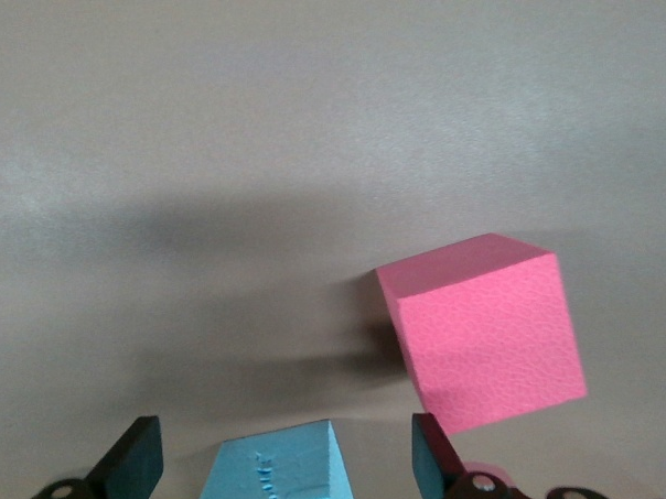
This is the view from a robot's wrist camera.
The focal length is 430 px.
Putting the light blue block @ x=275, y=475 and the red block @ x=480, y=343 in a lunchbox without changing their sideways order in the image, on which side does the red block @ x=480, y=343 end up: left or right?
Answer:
right
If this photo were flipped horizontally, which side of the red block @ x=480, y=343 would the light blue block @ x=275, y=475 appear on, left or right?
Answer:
right
